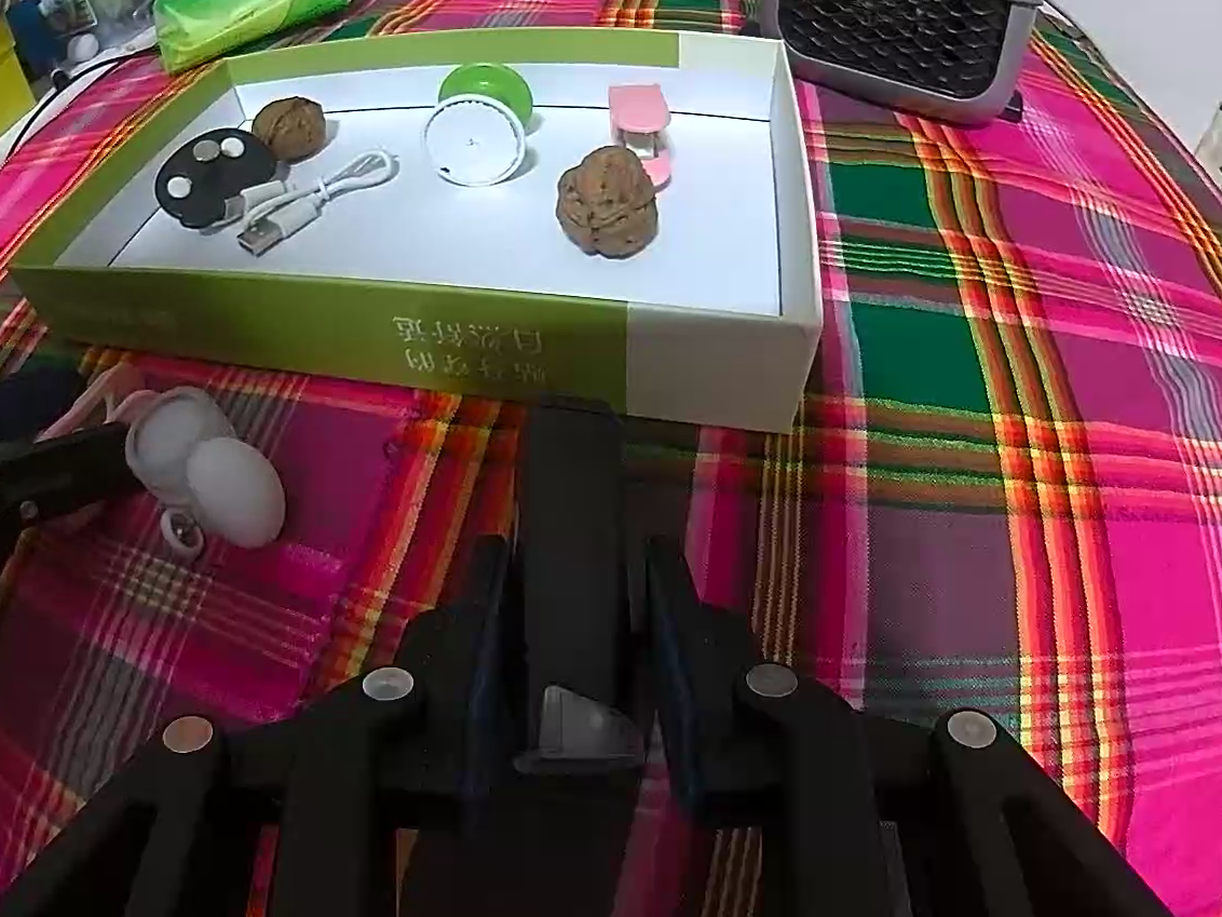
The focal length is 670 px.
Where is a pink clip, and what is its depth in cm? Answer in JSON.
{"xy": [637, 105], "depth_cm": 19.7}
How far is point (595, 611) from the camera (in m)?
0.10
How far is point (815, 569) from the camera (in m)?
0.12
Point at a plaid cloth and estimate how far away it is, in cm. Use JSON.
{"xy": [1069, 490], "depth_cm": 12.7}
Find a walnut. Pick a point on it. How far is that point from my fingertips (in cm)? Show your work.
Where the fingertips would meet: pixel (574, 571), depth: about 12.9 cm
Walnut: pixel (607, 202), depth: about 16.6 cm
Ahead = object depth - fingertip depth = 16.6 - 12.9 = 3.7 cm
Right of the fingertips: about 0.9 cm
Down from the fingertips: about -8.4 cm
Straight-line distance = sqrt(ahead^2 + right^2 + down^2) = sqrt(3.7^2 + 0.9^2 + (-8.4)^2) = 9.2 cm
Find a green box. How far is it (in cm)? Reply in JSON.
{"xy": [661, 359], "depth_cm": 13.1}
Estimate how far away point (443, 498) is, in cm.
14.1
